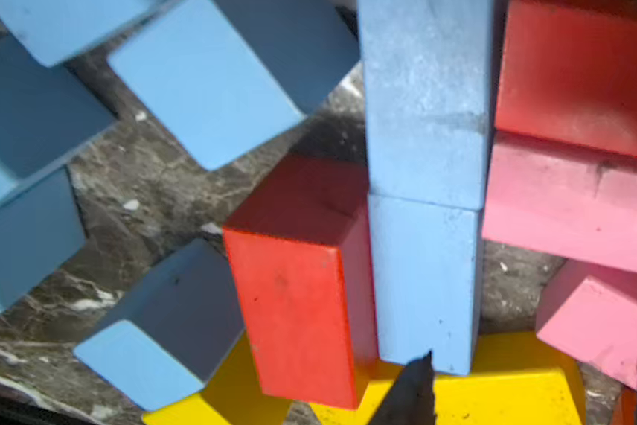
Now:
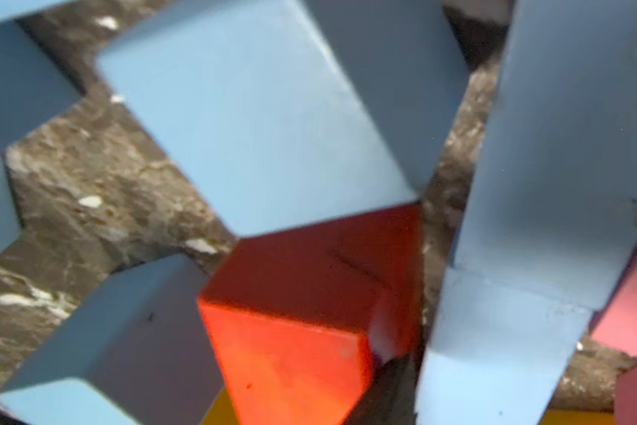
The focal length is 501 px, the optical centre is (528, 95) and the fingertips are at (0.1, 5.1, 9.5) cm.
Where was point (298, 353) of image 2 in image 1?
[291, 265]
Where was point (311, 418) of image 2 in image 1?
[303, 324]
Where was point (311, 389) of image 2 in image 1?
[302, 297]
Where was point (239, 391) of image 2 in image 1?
[249, 305]
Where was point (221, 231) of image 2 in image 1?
[224, 213]
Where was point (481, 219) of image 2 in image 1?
[378, 149]
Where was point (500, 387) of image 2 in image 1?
[432, 295]
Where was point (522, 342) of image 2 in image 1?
[436, 249]
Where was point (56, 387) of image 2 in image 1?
[112, 330]
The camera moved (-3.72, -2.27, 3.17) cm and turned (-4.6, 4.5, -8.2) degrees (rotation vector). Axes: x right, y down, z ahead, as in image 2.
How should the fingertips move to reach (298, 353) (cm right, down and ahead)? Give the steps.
Same point in image 1: (291, 265)
Lens distortion: small
With the camera's turn undone = (291, 265) rotated by (4.6, -4.5, 8.2) degrees = (227, 189)
Disparity in y = 189 - 353 = -164 px
Pixels from centre = 189 - 95 = 94 px
Depth = (focal length * move down - pixels from centre * move ahead) / disparity = (501 * (-2.27) - 94 * 3.17) / (-164) = (-1137.27 - 297.98) / (-164) = -1435.25 / (-164) = 8.8 cm
Right of the camera ~ -4.0 cm
Down from the camera ~ 4.2 cm
From the fingertips = (right, down, depth) - fingertips = (-4.0, 4.2, 8.8) - (0.1, 5.1, 9.5) = (-4.1, -0.9, -0.7) cm
Would closing now pinch that exact spot? maybe
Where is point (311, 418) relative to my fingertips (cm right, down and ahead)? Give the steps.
Same point in image 1: (303, 324)
Lens distortion: small
With the camera's turn undone = (303, 324) rotated by (4.6, -4.5, 8.2) degrees = (233, 248)
Disparity in y = 248 - 418 = -170 px
Pixels from centre = 248 - 95 = 153 px
Depth = (focal length * move down - pixels from centre * move ahead) / disparity = (501 * (-2.27) - 153 * 3.17) / (-170) = (-1137.27 - 485.01) / (-170) = -1622.28 / (-170) = 9.5 cm
Right of the camera ~ -4.1 cm
Down from the camera ~ 5.7 cm
From the fingertips = (right, down, depth) - fingertips = (-4.1, 5.7, 9.5) - (0.1, 5.1, 9.5) = (-4.2, 0.6, 0.0) cm
Would closing now pinch that exact spot? maybe
